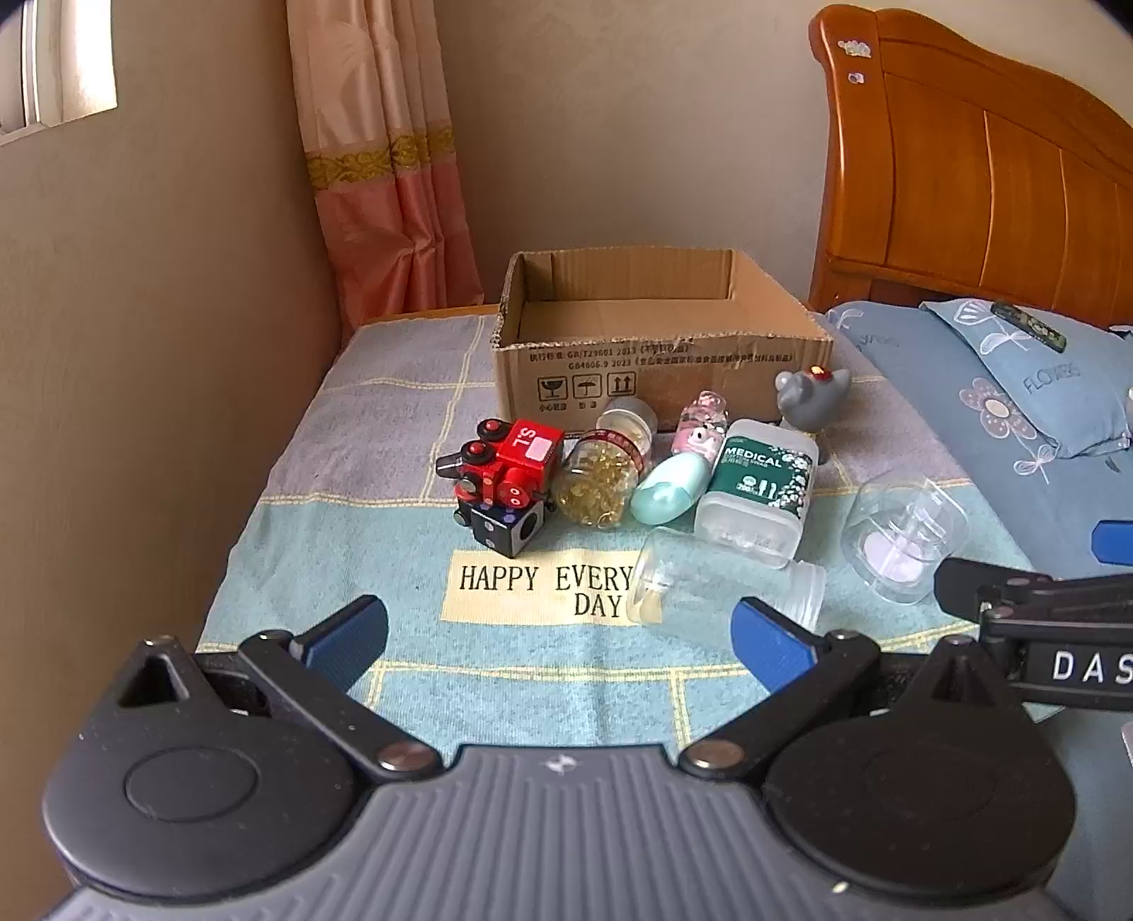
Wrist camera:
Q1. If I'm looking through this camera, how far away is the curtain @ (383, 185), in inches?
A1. 26.1 inches

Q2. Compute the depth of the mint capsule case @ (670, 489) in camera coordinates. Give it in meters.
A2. 0.288 meters

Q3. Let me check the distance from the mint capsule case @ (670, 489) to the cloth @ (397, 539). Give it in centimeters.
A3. 17.1 centimeters

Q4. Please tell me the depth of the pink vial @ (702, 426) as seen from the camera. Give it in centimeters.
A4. 34.7 centimeters

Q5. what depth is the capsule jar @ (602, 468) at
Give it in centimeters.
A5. 31.3 centimeters

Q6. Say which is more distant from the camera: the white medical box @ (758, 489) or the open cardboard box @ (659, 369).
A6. The open cardboard box

